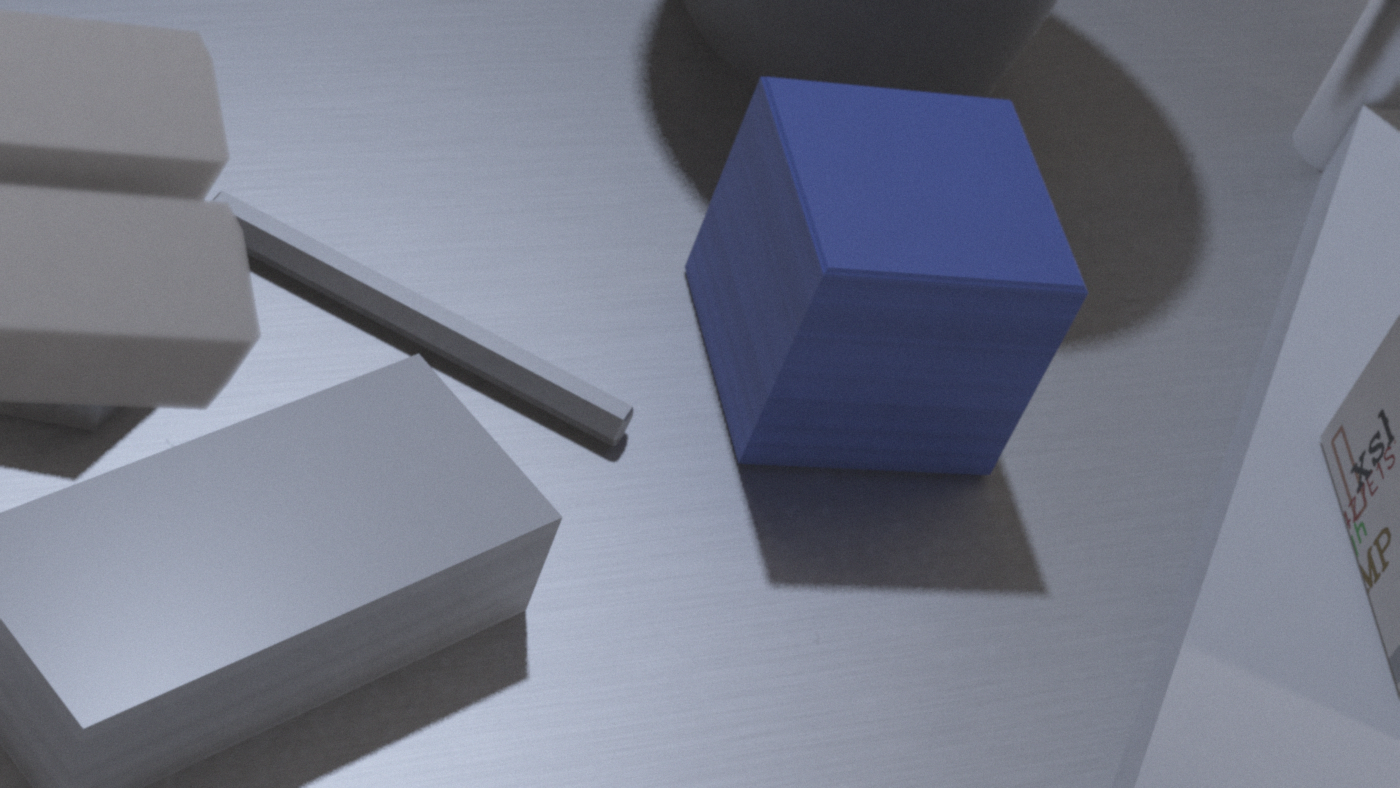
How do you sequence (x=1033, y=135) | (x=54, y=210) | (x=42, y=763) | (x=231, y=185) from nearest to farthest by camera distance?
(x=54, y=210), (x=42, y=763), (x=231, y=185), (x=1033, y=135)

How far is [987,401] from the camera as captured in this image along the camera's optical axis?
44.1 cm

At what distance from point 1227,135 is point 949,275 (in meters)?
0.14

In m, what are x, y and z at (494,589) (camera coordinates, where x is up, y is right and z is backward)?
(-0.027, -0.028, -0.397)

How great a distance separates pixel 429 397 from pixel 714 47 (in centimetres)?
13.0

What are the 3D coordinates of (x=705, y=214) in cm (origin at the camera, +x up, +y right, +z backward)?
(2.9, 0.1, -46.0)

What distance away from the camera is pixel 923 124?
1.451 ft

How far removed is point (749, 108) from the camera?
0.44m

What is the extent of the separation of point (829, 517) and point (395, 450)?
0.08 m

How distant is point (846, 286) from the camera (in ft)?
1.36

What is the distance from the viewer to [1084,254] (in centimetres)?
50.2

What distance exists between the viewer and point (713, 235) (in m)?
0.46

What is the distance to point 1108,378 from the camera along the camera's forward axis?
48.1 cm

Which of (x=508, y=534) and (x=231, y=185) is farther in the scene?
(x=231, y=185)

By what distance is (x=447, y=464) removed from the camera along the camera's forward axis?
0.40 m

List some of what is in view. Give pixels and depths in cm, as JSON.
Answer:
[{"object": "cube", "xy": [880, 279], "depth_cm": 41.6}]

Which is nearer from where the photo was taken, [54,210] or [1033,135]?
[54,210]

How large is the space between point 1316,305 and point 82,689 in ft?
0.74
